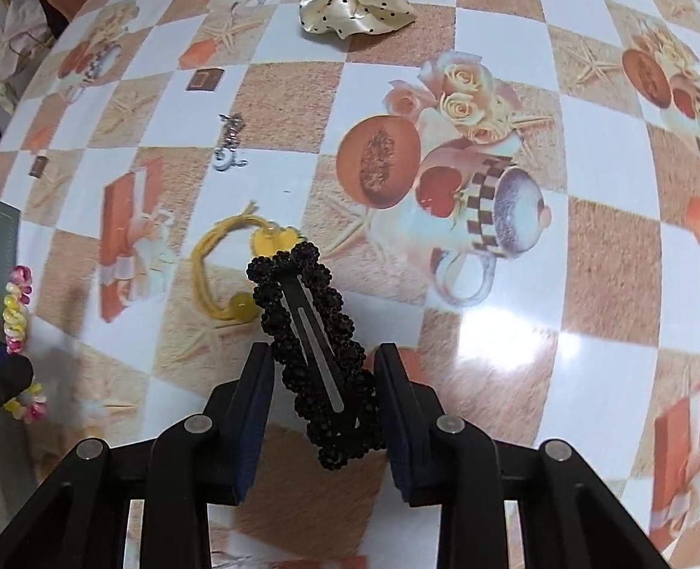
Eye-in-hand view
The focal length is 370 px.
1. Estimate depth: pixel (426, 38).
The camera sees pixel (426, 38) at a depth of 18.7 cm.
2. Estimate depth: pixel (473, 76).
The camera sees pixel (473, 76) at a depth of 17.7 cm.
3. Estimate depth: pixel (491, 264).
The camera sees pixel (491, 264) at a depth of 15.8 cm.
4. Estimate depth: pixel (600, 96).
The camera sees pixel (600, 96) at a depth of 16.3 cm.
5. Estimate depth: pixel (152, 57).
The camera sees pixel (152, 57) at a depth of 22.4 cm.
